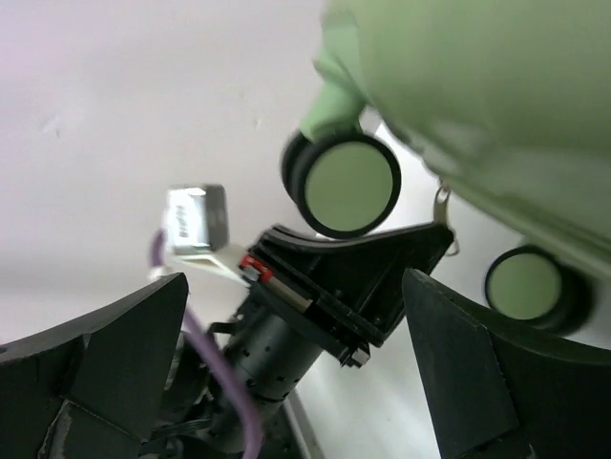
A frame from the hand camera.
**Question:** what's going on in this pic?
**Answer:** A black robot arm with a gripper and a cable is next to a pale green object on black-rimmed caster wheels, seen between two dark fingers at the bottom edge.

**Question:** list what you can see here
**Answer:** A pale green object with casters, a metal zipper pull, a black robot arm and gripper, a small silver-and-black box, a purple cable and two dark gripper fingers.

**Question:** How far back from the lens is the spot at pixel column 208, row 214? Report lengths in cm. Answer in JSON.
**Answer:** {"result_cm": 22.9}

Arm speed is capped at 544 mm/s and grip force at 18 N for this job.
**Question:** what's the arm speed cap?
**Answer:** The arm speed cap is 544 mm/s.

**Question:** The spot at pixel column 267, row 338 and the spot at pixel column 139, row 44: which of them is farther from the lens? Answer in JSON.
**Answer:** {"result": "spot at pixel column 139, row 44"}

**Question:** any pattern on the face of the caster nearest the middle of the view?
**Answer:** It has a plain green disc with a black ring around it.

**Question:** For the spot at pixel column 53, row 80 and the wheel located at column 348, row 186, whose distance to the camera is larger? Answer in JSON.
**Answer:** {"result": "spot at pixel column 53, row 80"}

